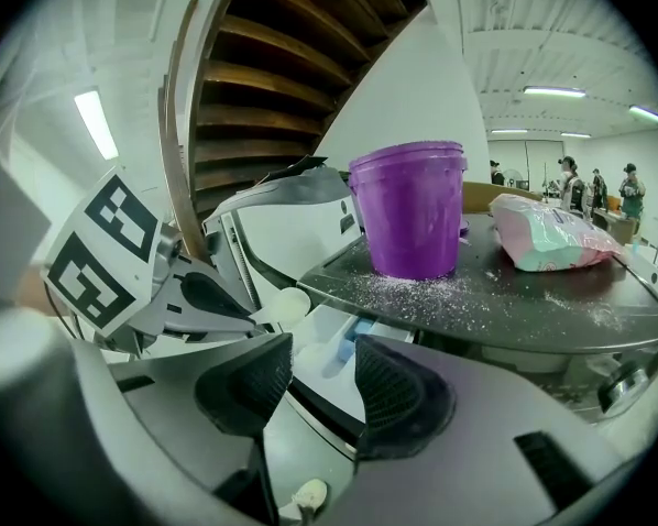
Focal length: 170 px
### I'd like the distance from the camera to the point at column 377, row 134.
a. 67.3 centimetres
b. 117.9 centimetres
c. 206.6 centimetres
b

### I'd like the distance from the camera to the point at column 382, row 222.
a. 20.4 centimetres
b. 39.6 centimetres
a

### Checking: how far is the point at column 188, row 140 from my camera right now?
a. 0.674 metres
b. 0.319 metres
a

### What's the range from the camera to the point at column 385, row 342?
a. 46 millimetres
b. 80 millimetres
b

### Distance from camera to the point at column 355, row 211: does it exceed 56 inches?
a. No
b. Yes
a

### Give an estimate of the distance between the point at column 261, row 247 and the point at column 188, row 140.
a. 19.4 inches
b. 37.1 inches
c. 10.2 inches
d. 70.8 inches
b

